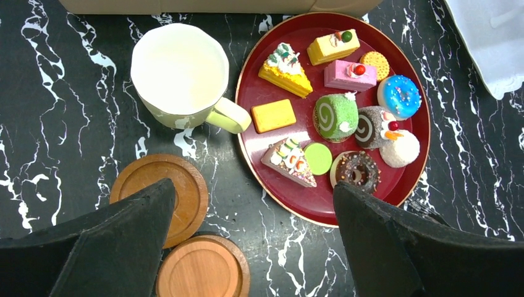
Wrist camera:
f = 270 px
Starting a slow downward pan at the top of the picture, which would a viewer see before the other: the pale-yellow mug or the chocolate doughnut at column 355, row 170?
the pale-yellow mug

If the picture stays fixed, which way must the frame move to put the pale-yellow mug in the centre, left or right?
left

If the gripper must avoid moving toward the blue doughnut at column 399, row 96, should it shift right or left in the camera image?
left

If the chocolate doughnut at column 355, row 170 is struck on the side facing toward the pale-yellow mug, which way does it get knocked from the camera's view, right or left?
right

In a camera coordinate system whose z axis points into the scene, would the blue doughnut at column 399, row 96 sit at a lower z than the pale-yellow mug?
no

